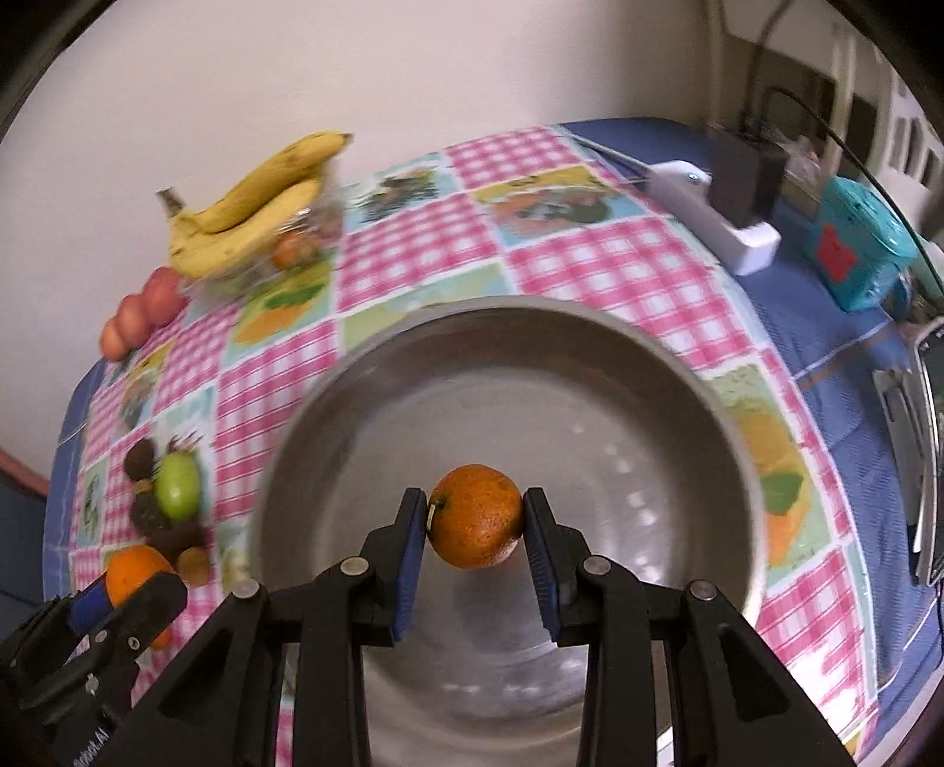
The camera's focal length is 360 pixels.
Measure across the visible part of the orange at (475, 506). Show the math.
Real size: about 3.2 cm
Edges: (475, 464), (475, 567)
Apparent size = 567 - 464 = 103 px
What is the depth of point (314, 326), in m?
0.243
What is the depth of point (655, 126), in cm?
31.4
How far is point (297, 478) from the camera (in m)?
0.174
